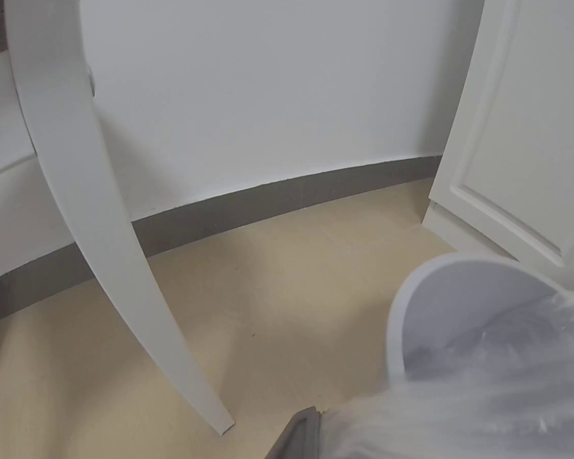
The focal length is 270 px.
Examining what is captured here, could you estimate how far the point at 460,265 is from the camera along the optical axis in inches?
7.87

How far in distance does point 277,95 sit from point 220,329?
1.502 feet

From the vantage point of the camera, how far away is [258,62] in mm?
468

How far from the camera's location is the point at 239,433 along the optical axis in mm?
278

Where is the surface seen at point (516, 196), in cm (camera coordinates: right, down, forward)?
(44.5, -8.4, 41.3)

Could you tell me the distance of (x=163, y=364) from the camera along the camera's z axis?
0.159 m

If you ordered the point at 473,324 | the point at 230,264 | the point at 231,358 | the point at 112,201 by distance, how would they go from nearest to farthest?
the point at 112,201
the point at 473,324
the point at 231,358
the point at 230,264

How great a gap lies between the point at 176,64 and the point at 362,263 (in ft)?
1.676

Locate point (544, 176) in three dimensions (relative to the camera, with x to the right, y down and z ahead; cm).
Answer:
(46.0, -12.0, 35.3)

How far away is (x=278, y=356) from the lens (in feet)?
1.222

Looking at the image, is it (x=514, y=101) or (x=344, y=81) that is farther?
(x=344, y=81)

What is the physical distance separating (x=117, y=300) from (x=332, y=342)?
0.347m

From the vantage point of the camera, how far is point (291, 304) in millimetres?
457

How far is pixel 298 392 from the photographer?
32.6cm

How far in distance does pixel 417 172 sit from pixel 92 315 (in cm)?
101.4

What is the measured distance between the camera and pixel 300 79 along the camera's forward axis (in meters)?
0.526

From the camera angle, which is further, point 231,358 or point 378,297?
point 378,297

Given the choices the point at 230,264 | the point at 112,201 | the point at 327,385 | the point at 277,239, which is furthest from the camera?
the point at 277,239

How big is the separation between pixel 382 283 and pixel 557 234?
0.362m

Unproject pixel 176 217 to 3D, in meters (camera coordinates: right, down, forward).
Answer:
(-0.232, -0.029, 0.550)

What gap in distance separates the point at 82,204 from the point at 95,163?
0.017 meters

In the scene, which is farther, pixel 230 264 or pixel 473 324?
pixel 230 264

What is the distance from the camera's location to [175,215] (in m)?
0.545
